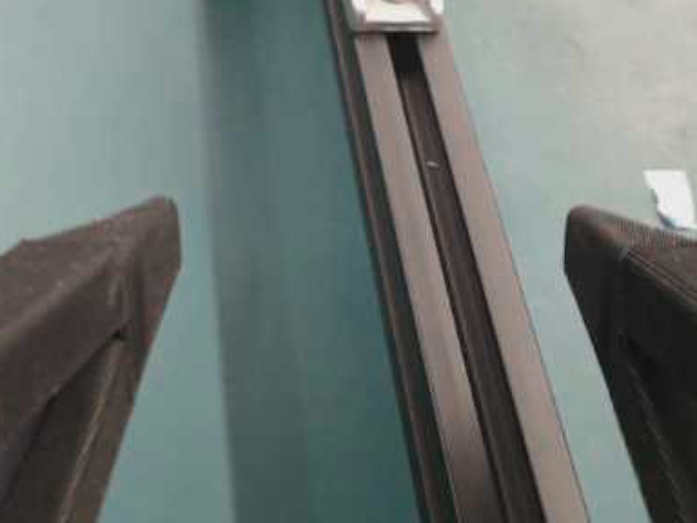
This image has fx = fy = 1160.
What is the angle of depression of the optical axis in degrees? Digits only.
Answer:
50
